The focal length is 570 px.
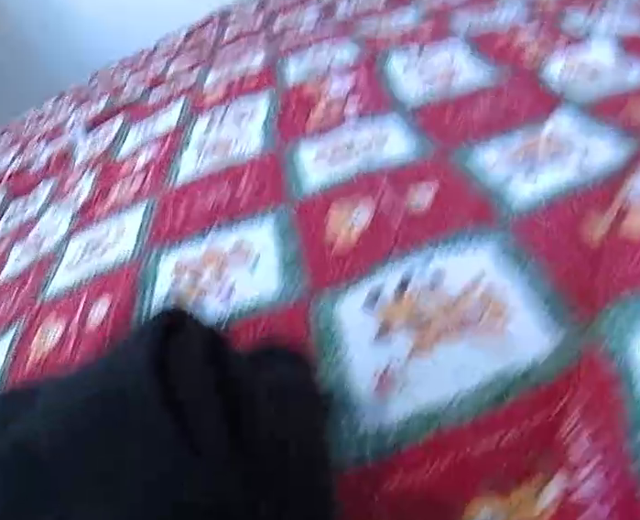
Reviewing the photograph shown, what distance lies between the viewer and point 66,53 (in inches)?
87.32

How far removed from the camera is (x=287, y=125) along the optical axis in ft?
1.522

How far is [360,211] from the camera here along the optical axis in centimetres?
30.2

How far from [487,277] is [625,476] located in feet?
0.358

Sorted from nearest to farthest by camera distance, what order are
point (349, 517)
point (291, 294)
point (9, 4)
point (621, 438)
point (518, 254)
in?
point (621, 438)
point (349, 517)
point (518, 254)
point (291, 294)
point (9, 4)

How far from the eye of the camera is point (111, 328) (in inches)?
11.51

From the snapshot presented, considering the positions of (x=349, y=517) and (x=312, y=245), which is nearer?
(x=349, y=517)

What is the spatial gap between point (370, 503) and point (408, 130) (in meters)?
0.276

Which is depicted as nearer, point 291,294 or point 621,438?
point 621,438

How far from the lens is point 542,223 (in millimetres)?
233

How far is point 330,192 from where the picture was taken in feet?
1.096

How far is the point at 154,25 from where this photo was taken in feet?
7.309

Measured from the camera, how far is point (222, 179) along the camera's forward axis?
1.342 feet

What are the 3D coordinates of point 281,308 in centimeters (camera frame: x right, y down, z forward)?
(-1.7, 2.2, 25.4)

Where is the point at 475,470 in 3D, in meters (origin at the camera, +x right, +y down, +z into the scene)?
(0.046, 0.057, 0.150)

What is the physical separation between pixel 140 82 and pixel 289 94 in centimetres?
49.5

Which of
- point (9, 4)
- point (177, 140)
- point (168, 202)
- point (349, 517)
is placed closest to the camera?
point (349, 517)

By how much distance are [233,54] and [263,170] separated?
1.459 ft

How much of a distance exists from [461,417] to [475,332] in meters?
0.037

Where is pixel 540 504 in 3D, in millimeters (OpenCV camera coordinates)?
(56, 56, 121)

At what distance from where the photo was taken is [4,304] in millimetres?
404

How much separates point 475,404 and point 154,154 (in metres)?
0.438
